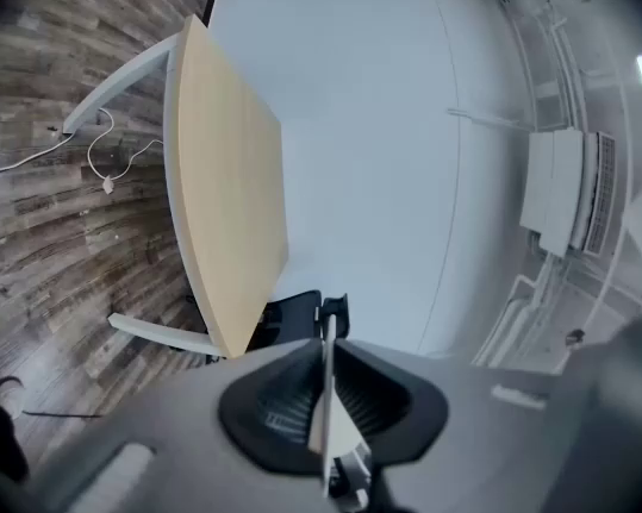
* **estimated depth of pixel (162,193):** 0.96 m.
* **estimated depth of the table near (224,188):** 0.52 m.
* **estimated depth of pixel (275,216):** 1.08 m.
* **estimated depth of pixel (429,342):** 1.92 m.
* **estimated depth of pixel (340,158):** 1.19 m.
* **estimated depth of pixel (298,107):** 1.04 m.
